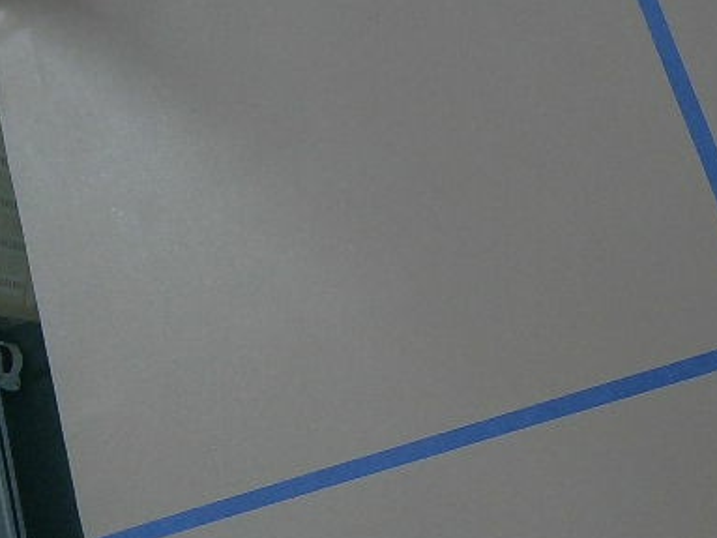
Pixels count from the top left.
<question>Pixel (339, 19): how much farther than pixel (676, 456)?
1: 10 millimeters 2: 21 millimeters 3: 90 millimeters 4: 44 millimeters</question>
<answer>3: 90 millimeters</answer>
<question>Pixel (455, 74): how much farther than pixel (687, 514)?
1: 70 millimeters 2: 44 millimeters</question>
<answer>1: 70 millimeters</answer>
<question>Pixel (29, 143): how much farther than pixel (472, 173)?
1: 83 millimeters 2: 39 millimeters</question>
<answer>1: 83 millimeters</answer>
<question>Distance between pixel (339, 19) and pixel (676, 456) please
1: 308 millimeters 2: 36 millimeters 3: 150 millimeters 4: 73 millimeters</question>
<answer>1: 308 millimeters</answer>
<question>How far away does pixel (87, 89) sit from the point where this was shot?
1: 174 millimeters 2: 558 millimeters 3: 311 millimeters 4: 998 millimeters</question>
<answer>2: 558 millimeters</answer>
